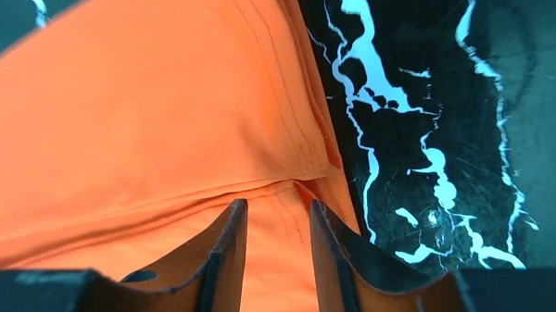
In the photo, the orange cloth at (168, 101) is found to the left of the gripper.
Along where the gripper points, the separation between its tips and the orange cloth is 2.2 inches.
